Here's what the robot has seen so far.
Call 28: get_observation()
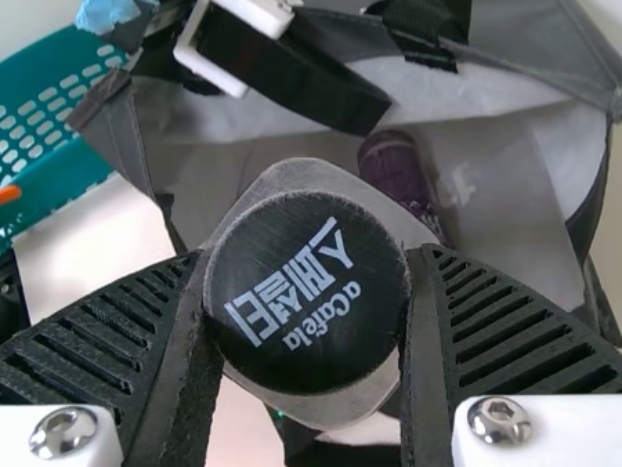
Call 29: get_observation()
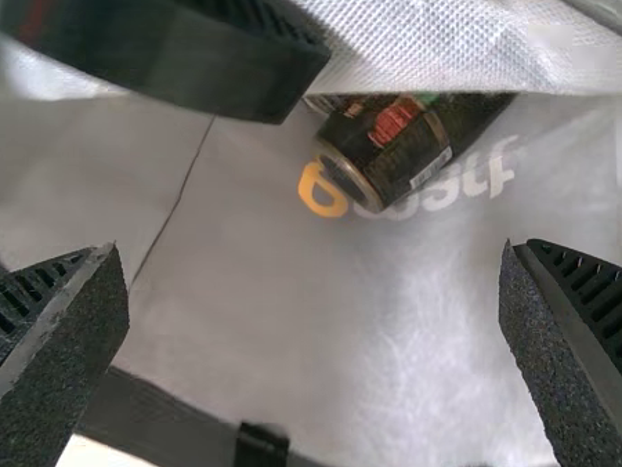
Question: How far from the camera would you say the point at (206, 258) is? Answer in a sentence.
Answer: The distance between the lens and the point at (206, 258) is 26.5cm.

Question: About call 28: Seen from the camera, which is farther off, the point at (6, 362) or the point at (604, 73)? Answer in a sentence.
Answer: As for the point at (6, 362) and the point at (604, 73), the farther away is the point at (604, 73).

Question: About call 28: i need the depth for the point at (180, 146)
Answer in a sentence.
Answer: The camera sees the point at (180, 146) at a depth of 29.4cm.

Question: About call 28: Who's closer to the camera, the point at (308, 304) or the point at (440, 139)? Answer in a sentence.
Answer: For the point at (308, 304) versus the point at (440, 139), closer to the camera is the point at (308, 304).

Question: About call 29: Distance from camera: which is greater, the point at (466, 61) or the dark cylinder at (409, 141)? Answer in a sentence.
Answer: When the point at (466, 61) and the dark cylinder at (409, 141) are compared by camera distance, the farther is the dark cylinder at (409, 141).

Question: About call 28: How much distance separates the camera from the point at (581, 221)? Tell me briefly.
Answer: The scene depth at the point at (581, 221) is 24.1cm.

